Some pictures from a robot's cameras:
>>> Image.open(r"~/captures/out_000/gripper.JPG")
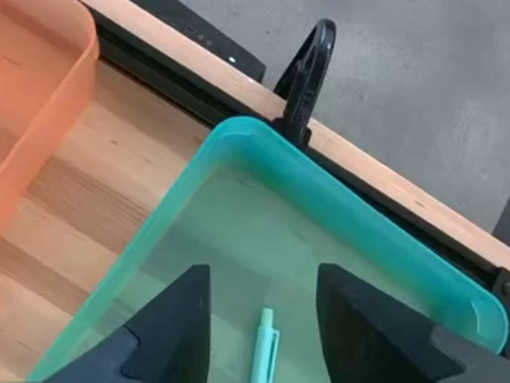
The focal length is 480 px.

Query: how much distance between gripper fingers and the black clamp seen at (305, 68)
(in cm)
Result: 21.0 cm
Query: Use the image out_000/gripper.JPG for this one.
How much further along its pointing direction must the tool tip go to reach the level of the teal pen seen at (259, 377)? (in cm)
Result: 13.7 cm
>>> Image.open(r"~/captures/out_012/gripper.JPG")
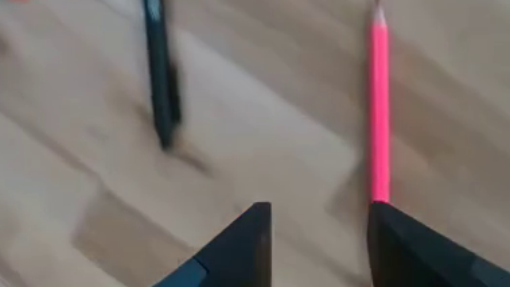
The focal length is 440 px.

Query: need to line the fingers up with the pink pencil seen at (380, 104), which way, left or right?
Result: right
